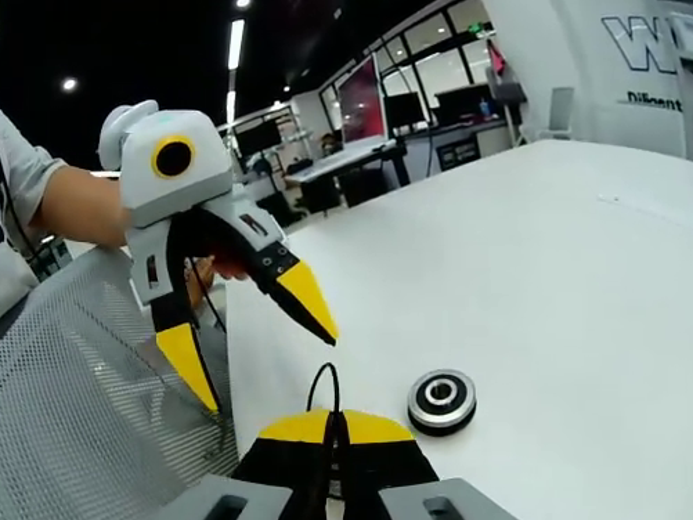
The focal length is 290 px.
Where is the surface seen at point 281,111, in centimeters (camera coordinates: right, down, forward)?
(-110.6, -257.9, 451.6)

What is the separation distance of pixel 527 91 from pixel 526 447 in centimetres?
256.7

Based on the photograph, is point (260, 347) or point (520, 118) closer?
point (260, 347)

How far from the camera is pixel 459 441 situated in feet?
0.45

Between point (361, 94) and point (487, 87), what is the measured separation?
90.37 inches

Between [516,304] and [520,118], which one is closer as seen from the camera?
[516,304]

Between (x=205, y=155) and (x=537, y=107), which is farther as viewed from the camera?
(x=537, y=107)

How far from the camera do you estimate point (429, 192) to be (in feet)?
1.93

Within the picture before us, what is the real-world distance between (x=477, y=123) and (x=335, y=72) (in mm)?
3412

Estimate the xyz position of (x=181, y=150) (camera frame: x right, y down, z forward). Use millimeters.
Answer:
(-99, -67, 148)

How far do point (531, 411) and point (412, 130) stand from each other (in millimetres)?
2635

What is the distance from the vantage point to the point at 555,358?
0.525 ft

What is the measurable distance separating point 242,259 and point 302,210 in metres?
3.60

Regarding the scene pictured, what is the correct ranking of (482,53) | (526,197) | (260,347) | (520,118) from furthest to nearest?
(482,53), (520,118), (526,197), (260,347)

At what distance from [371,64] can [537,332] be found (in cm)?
69.5

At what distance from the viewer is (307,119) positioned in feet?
15.99

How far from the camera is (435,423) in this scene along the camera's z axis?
14.1cm

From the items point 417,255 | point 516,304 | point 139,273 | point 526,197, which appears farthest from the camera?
point 526,197

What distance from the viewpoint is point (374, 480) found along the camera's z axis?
5.7 centimetres

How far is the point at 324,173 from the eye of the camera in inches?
26.05

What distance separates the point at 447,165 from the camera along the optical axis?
196.8 centimetres

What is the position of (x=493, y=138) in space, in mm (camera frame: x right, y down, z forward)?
(1185, -972, 2002)

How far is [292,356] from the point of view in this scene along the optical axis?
0.846 ft
